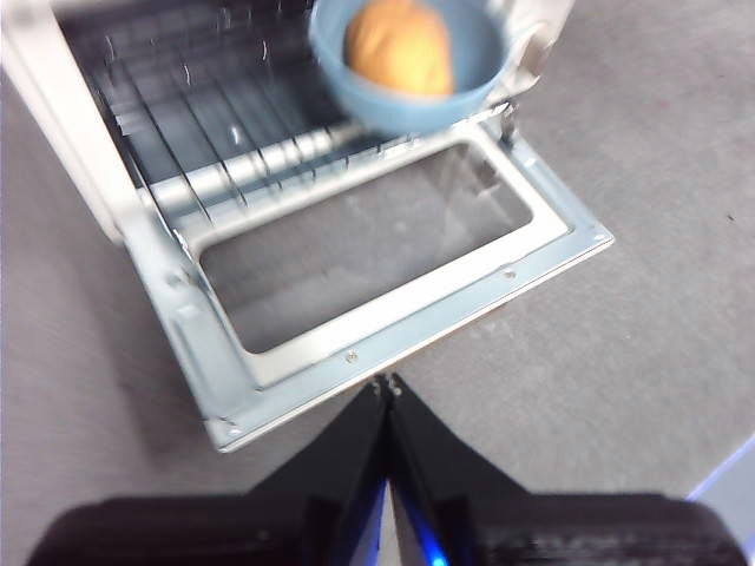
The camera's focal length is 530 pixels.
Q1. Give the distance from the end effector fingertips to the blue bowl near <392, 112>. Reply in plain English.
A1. The gap between the jaw tips and the blue bowl near <392, 112> is about 225 millimeters.

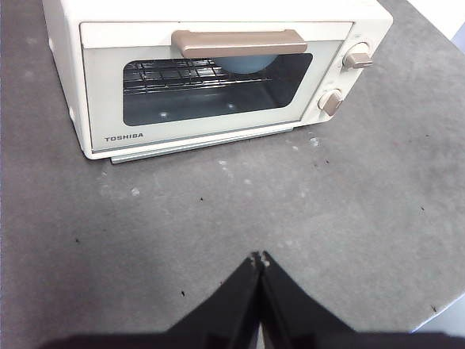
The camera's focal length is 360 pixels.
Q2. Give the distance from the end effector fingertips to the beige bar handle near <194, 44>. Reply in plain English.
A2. The gap between the jaw tips and the beige bar handle near <194, 44> is about 254 millimeters.

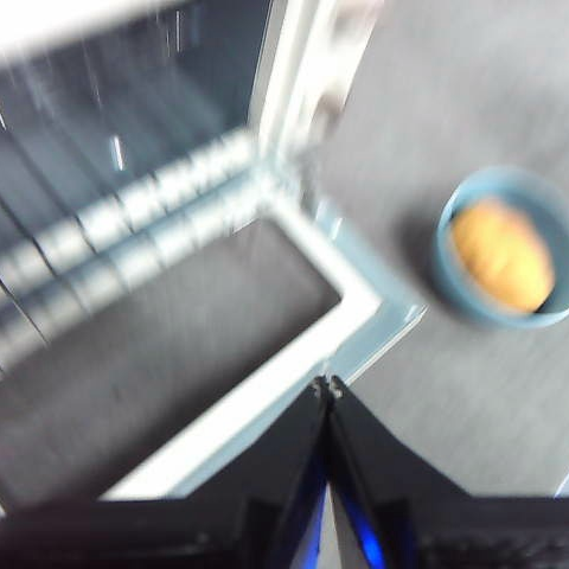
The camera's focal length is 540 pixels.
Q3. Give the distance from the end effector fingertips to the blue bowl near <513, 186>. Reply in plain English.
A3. The gap between the jaw tips and the blue bowl near <513, 186> is about 367 millimeters.

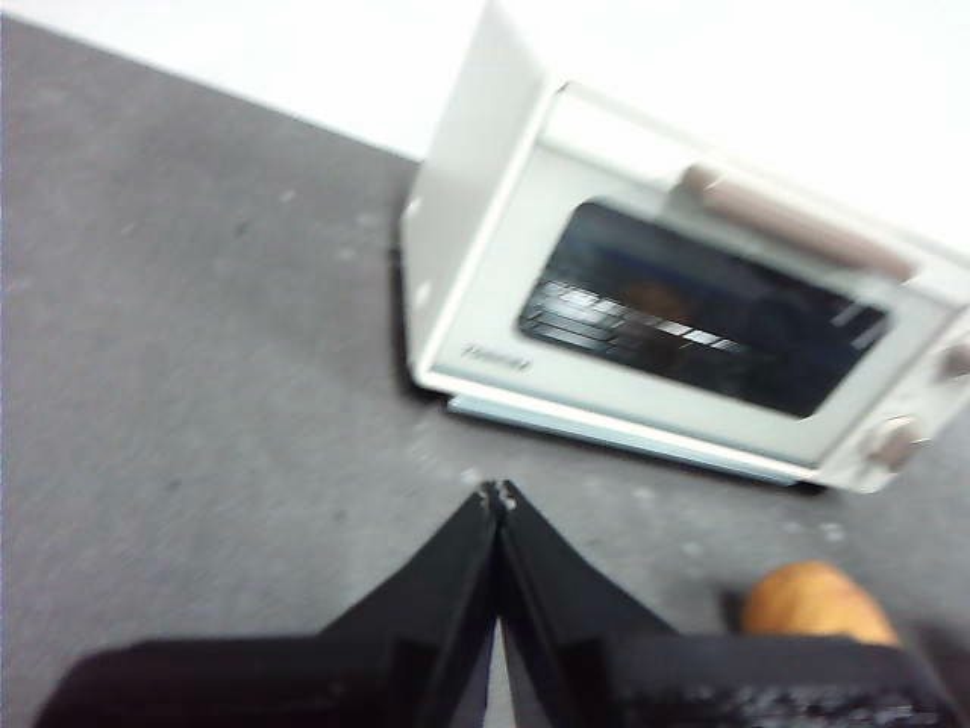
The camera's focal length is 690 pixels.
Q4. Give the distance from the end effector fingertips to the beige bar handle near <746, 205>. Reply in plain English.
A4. The gap between the jaw tips and the beige bar handle near <746, 205> is about 253 millimeters.

